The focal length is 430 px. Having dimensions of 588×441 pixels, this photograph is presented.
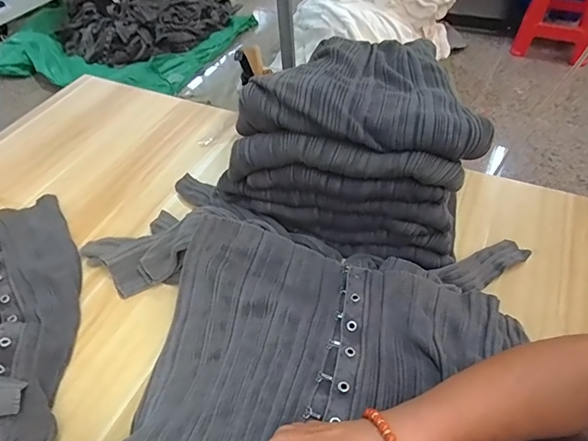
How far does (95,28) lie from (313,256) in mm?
2459

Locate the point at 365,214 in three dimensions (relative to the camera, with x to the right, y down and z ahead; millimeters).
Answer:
(87, -7, 519)

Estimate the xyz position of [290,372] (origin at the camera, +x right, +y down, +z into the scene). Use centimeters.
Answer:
(-0.3, 15.0, 42.1)

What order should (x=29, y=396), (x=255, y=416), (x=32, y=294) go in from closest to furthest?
1. (x=255, y=416)
2. (x=29, y=396)
3. (x=32, y=294)

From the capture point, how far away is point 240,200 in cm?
58.5

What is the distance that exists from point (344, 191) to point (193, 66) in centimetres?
201.7

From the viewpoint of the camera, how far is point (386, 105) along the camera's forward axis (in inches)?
18.88

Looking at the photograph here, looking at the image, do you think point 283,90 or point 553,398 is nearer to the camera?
point 553,398

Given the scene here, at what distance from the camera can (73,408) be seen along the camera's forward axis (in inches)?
17.80

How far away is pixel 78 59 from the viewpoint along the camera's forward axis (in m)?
2.343

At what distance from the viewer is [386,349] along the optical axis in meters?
0.430

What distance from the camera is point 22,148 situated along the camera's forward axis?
76.2 centimetres

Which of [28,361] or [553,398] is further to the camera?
[28,361]

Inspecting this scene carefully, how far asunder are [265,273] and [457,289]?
22.6 centimetres

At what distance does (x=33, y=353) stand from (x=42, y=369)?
23 millimetres

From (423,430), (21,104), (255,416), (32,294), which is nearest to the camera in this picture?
(423,430)

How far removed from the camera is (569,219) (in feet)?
2.004

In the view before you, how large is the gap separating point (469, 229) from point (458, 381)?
1.075 feet

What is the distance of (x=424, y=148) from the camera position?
454 mm

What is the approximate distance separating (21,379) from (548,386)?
0.496 meters

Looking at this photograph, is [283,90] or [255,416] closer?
[255,416]

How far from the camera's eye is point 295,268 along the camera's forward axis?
0.523m

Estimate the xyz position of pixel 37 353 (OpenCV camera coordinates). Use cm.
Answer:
(-28.7, 14.9, 48.1)
